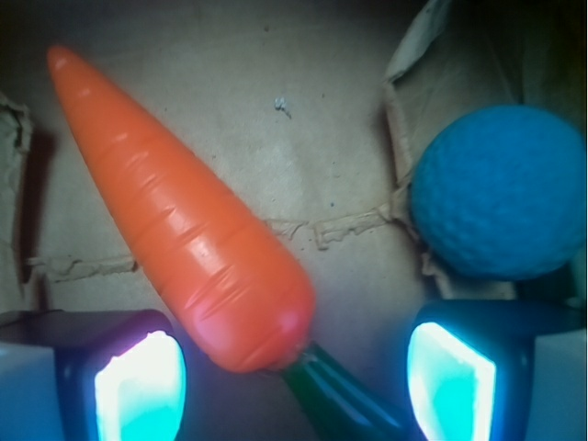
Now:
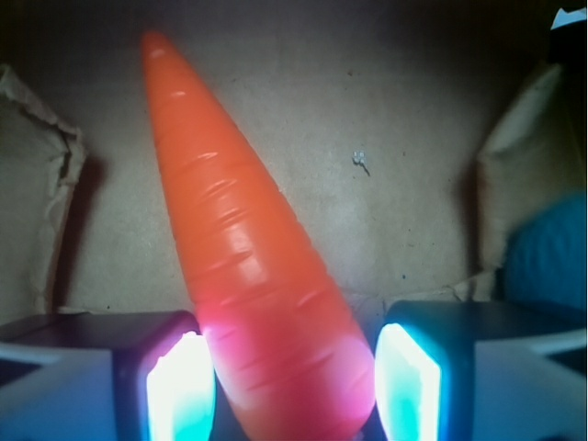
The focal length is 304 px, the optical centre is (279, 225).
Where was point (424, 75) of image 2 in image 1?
[338, 23]
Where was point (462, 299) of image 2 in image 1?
[387, 218]
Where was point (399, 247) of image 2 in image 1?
[324, 178]
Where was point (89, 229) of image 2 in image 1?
[47, 193]
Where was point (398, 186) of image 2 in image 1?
[319, 124]
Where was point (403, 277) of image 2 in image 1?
[332, 204]
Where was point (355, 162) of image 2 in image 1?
[276, 107]
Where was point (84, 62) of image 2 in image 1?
[31, 53]
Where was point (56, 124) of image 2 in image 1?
[7, 105]
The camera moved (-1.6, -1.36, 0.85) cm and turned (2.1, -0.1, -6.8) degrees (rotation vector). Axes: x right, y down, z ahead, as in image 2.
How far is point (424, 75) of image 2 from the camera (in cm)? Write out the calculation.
In image 1: (338, 23)
Lens distortion: too large to triangulate
Depth by eye ~ 8.3 cm
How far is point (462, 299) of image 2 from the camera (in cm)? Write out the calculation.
In image 1: (387, 218)
Lens distortion: too large to triangulate
Depth by eye ~ 7.3 cm
